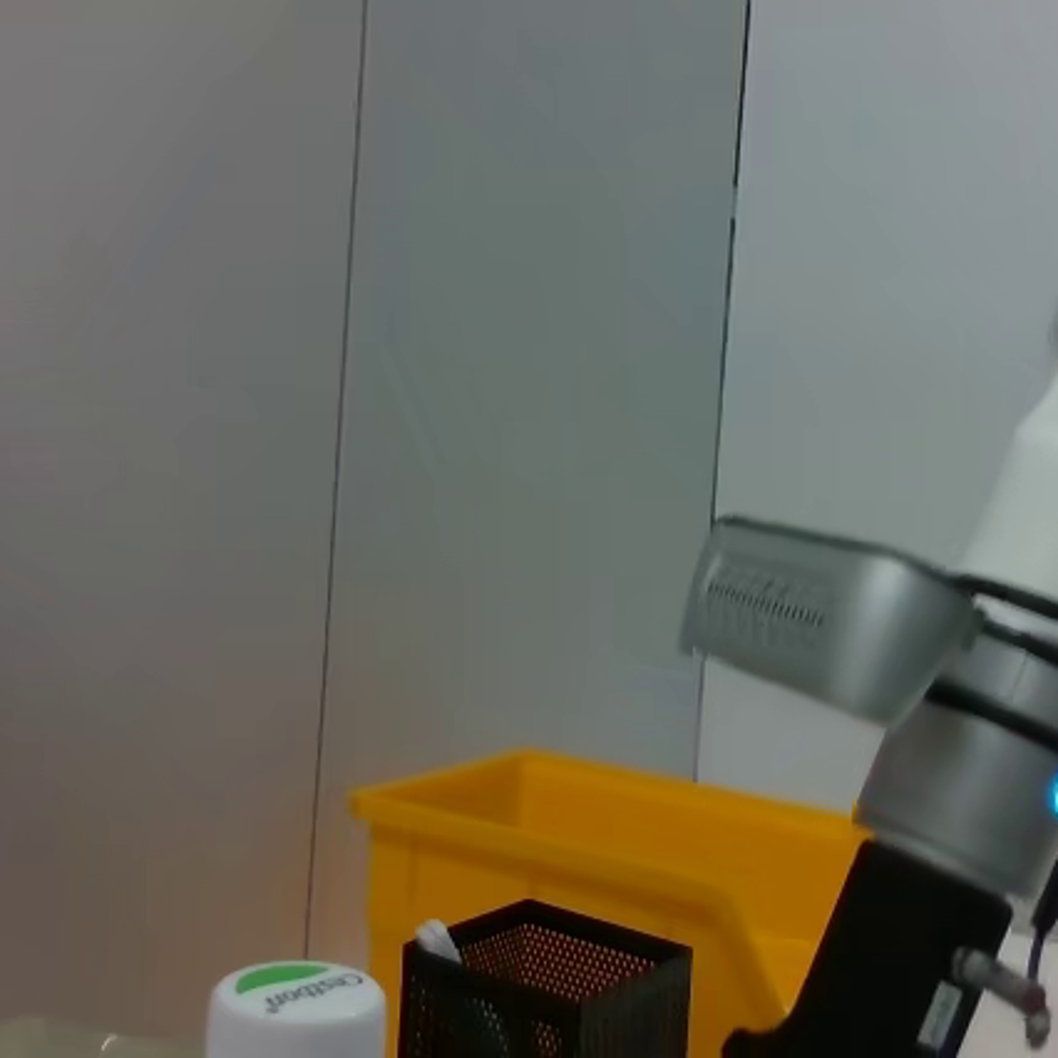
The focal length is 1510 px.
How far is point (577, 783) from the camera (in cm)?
75.0
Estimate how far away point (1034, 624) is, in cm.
43.6
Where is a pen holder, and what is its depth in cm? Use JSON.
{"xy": [547, 997], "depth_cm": 47.4}
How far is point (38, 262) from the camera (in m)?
0.567
